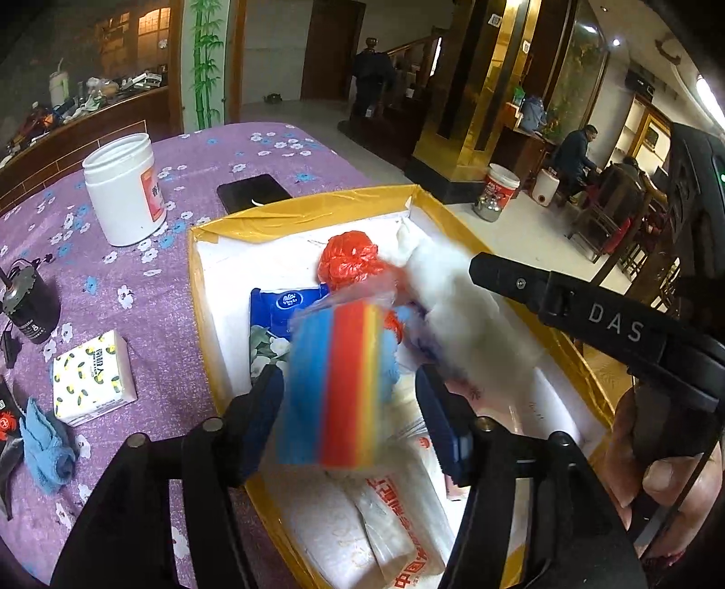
Operator: How far apart, point to point, are the point at [517, 416] and the point at [183, 419]? Measure in m. Answer in JSON.
Robot: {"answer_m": 0.233}
Operator: Measure the straight-line distance from the point at [310, 125] to the point at [369, 519]. Measure in m. Answer in JSON.
Robot: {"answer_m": 3.451}
Operator: Between the point at [403, 138] and the point at [388, 463], how far is it? Measure in m. Answer in JSON.
Robot: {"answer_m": 2.715}
